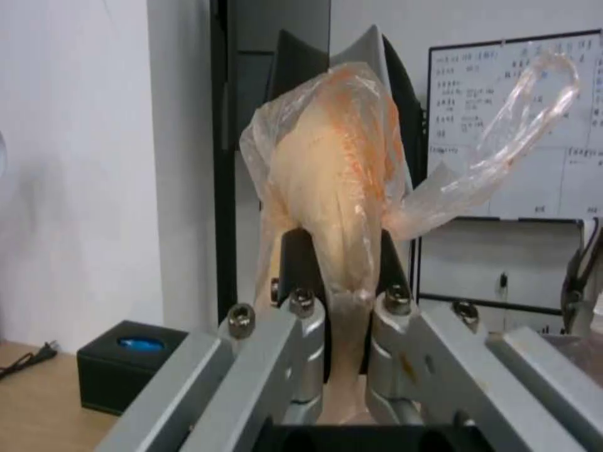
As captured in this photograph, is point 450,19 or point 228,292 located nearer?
point 228,292

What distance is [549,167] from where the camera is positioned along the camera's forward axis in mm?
2223

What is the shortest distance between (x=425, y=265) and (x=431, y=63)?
1.224 m

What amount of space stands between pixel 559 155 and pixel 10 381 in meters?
3.037

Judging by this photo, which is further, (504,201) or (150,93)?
(504,201)

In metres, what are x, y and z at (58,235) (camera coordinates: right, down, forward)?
(-0.592, 0.020, 0.722)

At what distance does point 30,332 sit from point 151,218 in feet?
1.517

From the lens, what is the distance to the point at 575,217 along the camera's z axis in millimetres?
2209

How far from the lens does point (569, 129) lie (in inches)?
85.60

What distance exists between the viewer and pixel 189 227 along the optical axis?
29.78 inches

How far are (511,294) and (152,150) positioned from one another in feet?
9.282

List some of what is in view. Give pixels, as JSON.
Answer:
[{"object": "beige ball", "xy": [336, 207]}]

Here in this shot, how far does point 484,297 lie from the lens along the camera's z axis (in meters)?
2.552

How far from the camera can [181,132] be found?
71.1cm

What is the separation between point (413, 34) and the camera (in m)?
2.529

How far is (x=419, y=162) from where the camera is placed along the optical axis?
63.08 inches

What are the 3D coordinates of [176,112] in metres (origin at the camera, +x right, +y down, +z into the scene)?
(-0.291, -0.192, 0.691)

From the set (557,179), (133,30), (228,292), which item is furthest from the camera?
(557,179)
